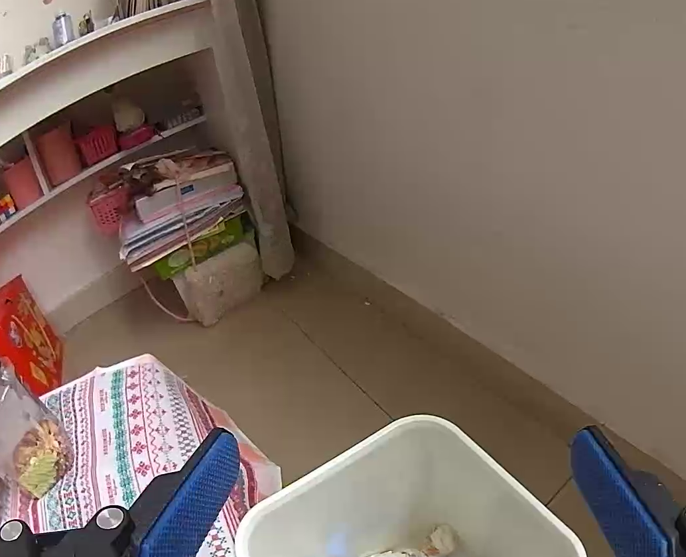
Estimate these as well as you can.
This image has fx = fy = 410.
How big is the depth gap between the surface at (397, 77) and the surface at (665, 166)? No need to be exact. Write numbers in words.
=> Twenty-seven centimetres
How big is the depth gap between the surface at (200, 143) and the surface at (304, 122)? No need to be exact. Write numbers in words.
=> Twenty centimetres
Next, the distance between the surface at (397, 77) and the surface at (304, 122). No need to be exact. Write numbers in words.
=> Thirty-four centimetres
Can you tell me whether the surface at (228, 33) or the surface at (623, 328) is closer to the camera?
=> The surface at (623, 328)
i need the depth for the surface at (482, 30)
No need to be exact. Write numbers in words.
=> Thirty-nine centimetres
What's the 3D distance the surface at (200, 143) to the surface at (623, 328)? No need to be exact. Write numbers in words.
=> One hundred seven centimetres
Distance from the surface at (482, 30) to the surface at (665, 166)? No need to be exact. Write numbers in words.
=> Twenty-five centimetres
